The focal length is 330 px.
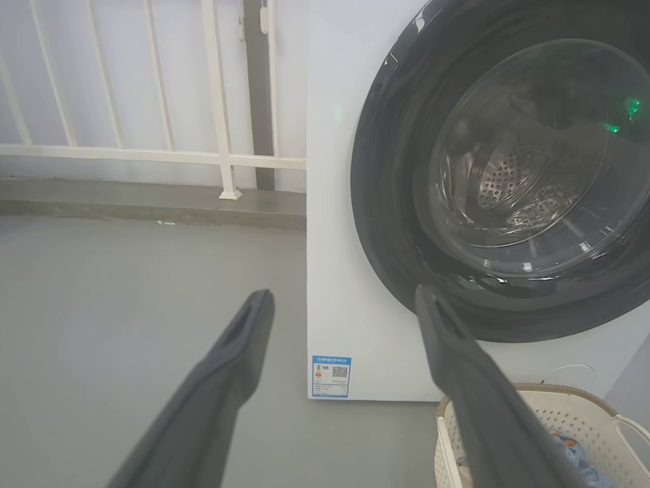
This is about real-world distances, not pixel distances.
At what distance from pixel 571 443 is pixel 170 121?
1.462 m

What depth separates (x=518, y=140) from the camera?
0.423 metres

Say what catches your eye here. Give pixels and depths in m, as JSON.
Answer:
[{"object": "white railing", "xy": [125, 152], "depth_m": 1.315}, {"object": "white washing machine", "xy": [341, 270], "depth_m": 0.474}, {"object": "cream basket", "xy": [579, 406], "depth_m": 0.486}]

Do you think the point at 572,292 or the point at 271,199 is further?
the point at 271,199

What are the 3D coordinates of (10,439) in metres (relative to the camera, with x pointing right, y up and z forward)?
(-0.524, -0.325, 0.557)

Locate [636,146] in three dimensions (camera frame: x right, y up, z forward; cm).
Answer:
(39.3, 12.5, 38.5)

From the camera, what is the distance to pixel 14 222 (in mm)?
1288

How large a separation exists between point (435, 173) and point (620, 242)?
0.923 ft

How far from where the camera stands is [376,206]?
404 mm

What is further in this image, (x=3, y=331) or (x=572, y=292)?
(x=3, y=331)

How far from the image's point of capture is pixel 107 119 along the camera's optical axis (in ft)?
4.189

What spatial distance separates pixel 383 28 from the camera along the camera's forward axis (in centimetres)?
34.7

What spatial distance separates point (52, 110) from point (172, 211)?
1.755ft

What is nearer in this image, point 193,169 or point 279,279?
point 279,279

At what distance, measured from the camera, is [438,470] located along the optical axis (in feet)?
1.446

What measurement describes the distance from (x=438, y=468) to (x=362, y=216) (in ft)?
1.216

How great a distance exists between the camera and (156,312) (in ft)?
2.817

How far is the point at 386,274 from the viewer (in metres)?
0.441
